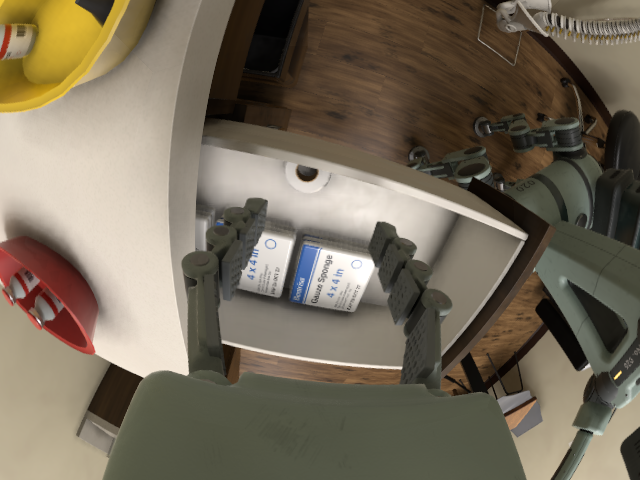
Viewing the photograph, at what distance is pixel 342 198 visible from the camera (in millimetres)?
304

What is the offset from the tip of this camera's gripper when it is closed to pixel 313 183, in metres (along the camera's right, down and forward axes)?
(-0.007, -0.060, 0.120)

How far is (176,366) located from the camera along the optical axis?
0.634ft

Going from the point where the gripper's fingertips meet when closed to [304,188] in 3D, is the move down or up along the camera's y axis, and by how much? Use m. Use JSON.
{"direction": "up", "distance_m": 0.055}

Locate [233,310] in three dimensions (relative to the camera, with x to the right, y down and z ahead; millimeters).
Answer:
(-113, 92, 303)

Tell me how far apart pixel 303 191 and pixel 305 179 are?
0.014 metres

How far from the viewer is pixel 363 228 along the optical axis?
32.5 cm

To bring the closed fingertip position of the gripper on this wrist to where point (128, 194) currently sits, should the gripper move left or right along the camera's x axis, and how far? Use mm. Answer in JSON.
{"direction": "left", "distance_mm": 109}

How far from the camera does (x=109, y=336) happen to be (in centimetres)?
18.0

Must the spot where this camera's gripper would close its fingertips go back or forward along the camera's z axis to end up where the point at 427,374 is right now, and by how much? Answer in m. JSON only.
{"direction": "back", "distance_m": 0.083}

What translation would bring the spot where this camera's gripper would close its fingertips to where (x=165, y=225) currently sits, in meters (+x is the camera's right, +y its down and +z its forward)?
(-0.086, -0.006, -0.030)

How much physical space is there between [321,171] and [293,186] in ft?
0.116

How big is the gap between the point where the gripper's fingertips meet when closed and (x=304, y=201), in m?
0.164

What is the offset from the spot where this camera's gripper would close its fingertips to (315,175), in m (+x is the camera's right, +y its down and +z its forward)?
(-0.005, -0.071, 0.127)

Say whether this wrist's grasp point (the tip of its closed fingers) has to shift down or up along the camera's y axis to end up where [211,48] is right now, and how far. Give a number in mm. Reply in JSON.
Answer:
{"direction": "up", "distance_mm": 101}

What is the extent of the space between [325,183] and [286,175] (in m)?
0.044

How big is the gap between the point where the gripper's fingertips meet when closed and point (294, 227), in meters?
0.178

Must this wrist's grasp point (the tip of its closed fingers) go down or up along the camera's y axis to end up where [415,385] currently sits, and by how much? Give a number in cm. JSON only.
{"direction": "down", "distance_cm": 3.7}

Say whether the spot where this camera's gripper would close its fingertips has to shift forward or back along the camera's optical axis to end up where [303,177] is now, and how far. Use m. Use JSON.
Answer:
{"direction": "forward", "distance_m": 0.131}

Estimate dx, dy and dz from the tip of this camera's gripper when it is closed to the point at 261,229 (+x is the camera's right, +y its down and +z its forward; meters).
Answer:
(-0.036, -0.004, 0.000)
